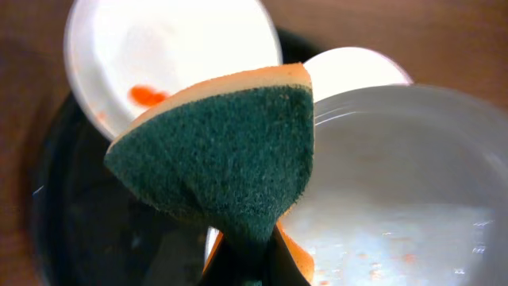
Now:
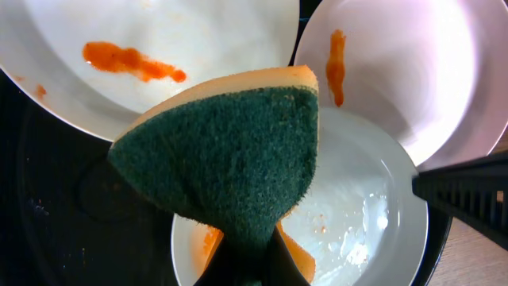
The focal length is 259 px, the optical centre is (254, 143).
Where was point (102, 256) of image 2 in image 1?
[121, 255]
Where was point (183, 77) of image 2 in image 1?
hidden
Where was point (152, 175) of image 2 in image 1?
on the gripper
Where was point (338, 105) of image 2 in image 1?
hidden
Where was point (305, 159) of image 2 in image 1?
on the gripper
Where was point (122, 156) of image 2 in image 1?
on the gripper
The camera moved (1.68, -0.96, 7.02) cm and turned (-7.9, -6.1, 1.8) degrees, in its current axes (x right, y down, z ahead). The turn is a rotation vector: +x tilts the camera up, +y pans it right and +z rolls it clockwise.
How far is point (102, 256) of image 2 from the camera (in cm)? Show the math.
Match in image 1: (121, 255)
Lens distortion: small
Without the rotation = (121, 255) rotated by (7.9, 6.1, -1.8) degrees = (162, 214)
Shift in x = 162 - 102 = 60 px
Pixels from centre = 162 - 254 = -92 px
Depth = (focal length · move right - pixels from centre · move ahead) / shift = (259 · 1.68 - (-92) · 7.02) / 60 = (435.12 - (-645.84)) / 60 = 1080.96 / 60 = 18.0 cm
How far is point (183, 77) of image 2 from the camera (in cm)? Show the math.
Match in image 1: hidden, so can't triangulate
Depth ≈ 18.3 cm
